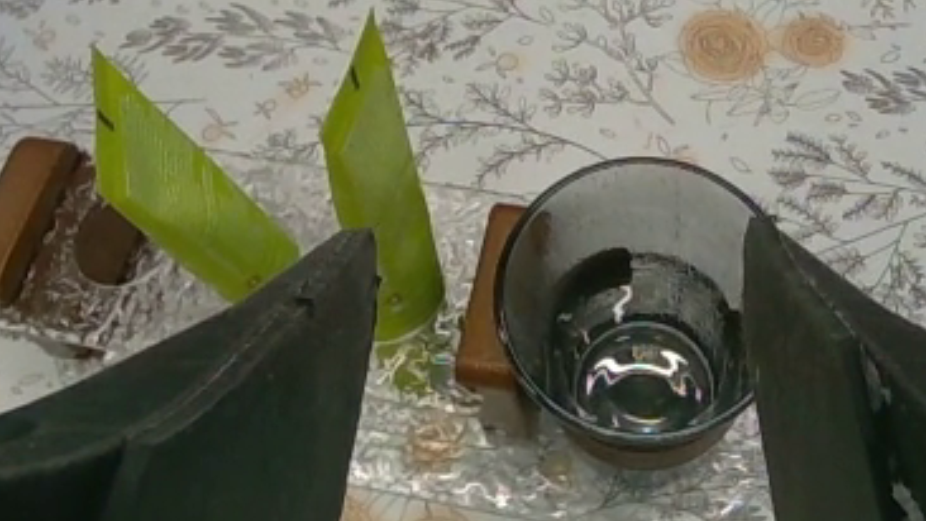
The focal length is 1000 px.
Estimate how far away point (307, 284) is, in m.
0.12
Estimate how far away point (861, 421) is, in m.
0.09
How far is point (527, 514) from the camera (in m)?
0.35
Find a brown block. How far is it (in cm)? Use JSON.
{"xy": [479, 362], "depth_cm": 29.7}
